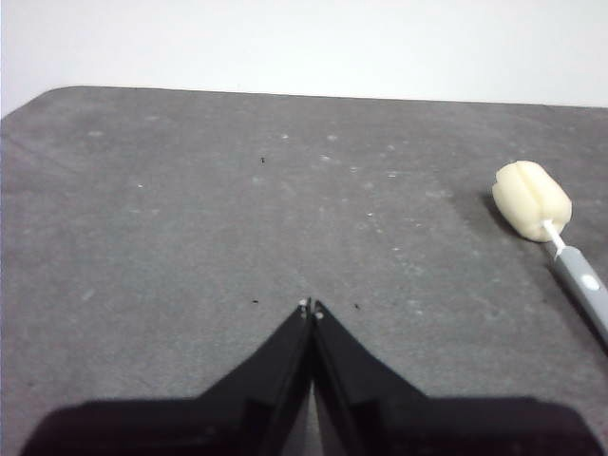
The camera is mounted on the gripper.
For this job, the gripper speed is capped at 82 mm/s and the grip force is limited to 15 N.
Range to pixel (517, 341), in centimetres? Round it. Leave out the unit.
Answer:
29
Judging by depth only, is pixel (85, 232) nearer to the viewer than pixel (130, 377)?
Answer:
No.
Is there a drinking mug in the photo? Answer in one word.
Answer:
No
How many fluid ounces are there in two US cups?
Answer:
There are 16 US fluid ounces in two US cups.
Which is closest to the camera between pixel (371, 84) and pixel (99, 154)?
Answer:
pixel (99, 154)
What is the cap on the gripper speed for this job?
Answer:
82 mm/s
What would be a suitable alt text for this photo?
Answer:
A gripper's view of a mostly bare dark surface with a pale-headed, handled tool at the right.
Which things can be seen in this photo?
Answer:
A pale yellow rounded head on a grey handle, a dark grey surface and black gripper fingers.
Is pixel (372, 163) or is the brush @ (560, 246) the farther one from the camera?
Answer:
pixel (372, 163)
